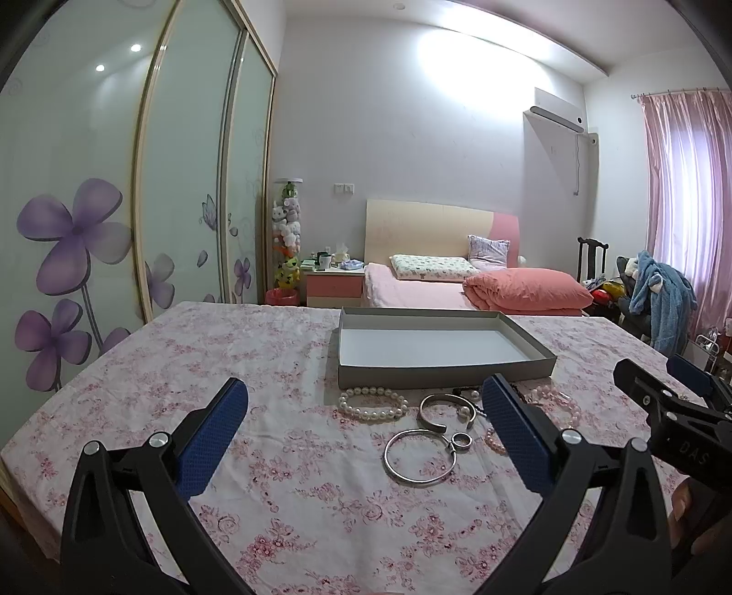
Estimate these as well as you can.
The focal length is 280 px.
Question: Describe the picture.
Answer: A black two-fingered gripper hovers over a floral cloth holding a shallow tray and several bracelets, with a bed, a wardrobe and a curtained window in the background.

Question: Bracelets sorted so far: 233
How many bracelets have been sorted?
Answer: So far, 233 bracelets have been sorted.

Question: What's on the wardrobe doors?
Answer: The wardrobe doors are decorated with large purple flowers.

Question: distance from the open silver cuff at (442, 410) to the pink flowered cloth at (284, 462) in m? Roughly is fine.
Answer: Straight line: 0.2 meters.

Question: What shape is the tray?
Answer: The tray is rectangular.

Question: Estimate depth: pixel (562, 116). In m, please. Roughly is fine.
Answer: Depth: 2.0 meters.

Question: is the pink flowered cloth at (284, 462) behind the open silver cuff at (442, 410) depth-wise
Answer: No.

